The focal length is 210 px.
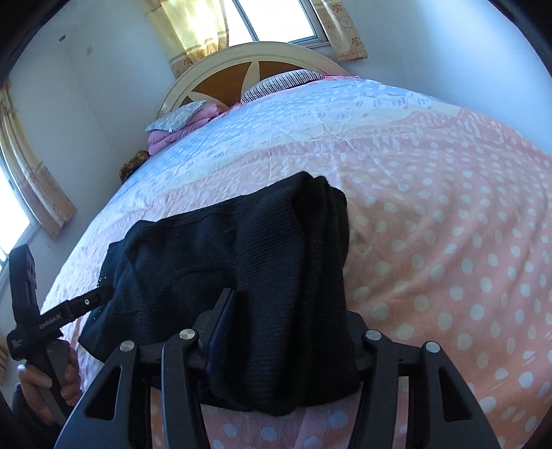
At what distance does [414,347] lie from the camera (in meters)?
0.065

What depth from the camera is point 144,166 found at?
1.125m

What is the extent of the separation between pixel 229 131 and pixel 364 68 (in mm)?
1516

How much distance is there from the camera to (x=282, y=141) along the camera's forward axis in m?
0.370

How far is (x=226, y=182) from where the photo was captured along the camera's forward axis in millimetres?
312

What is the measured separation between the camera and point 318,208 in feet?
0.398

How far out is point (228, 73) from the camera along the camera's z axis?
131.6cm

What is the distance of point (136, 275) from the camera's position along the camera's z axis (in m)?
0.147

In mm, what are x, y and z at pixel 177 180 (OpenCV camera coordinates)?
(-243, -139, 462)

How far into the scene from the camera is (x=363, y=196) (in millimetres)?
161

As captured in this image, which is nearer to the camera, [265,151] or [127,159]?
[265,151]

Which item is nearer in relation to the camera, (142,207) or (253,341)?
(253,341)

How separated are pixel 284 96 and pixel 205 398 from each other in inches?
46.28

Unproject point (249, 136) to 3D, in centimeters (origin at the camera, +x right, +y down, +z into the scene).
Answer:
(-7.1, -25.3, 49.0)

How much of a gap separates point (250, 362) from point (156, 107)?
7.217 feet

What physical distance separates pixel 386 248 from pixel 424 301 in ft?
0.141

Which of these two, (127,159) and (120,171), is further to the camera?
(127,159)

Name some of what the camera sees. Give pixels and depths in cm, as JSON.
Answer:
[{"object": "bed", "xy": [449, 225], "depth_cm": 11.2}, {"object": "pants", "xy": [276, 263], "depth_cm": 10.0}]
